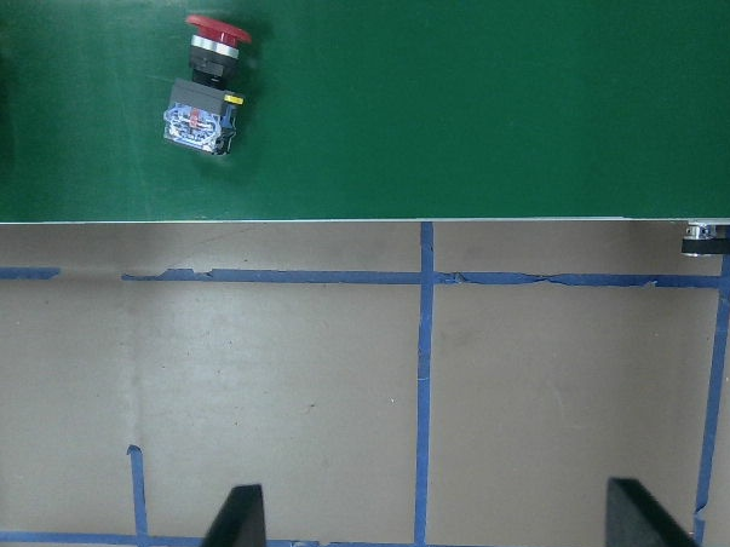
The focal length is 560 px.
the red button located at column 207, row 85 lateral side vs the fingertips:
Left.
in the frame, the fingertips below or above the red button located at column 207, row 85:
Below.
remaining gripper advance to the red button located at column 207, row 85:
218 mm.
